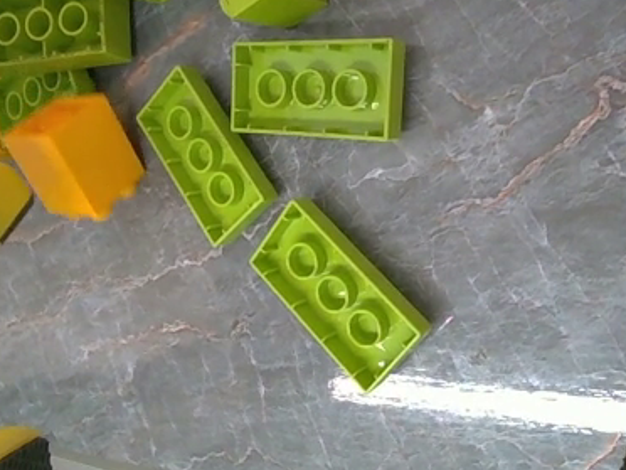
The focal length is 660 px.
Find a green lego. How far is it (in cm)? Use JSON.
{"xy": [352, 310], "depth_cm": 22.6}
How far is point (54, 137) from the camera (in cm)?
24.8
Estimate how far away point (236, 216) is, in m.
0.248
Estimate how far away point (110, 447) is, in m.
0.319
